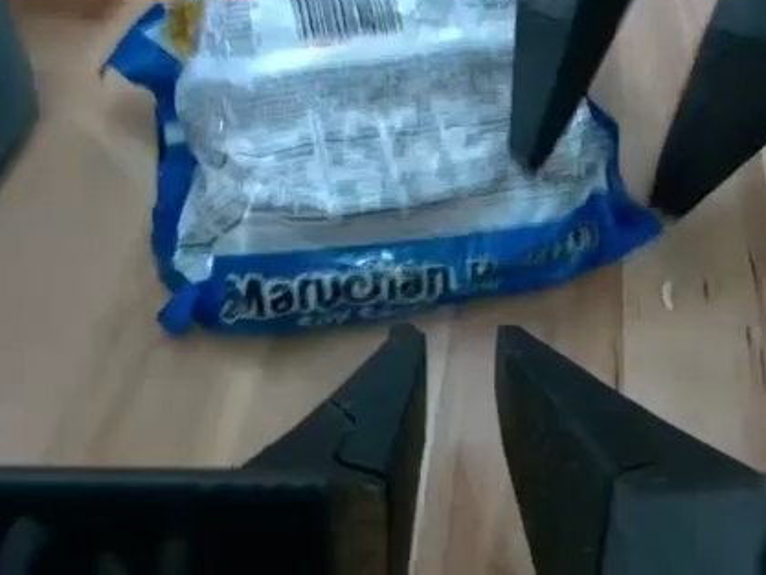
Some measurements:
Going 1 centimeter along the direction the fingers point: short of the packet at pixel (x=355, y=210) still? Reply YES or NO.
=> YES
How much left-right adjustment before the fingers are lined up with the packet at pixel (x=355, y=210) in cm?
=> left: 2.3 centimeters
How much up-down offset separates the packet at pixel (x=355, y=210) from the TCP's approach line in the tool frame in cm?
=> up: 1.8 centimeters
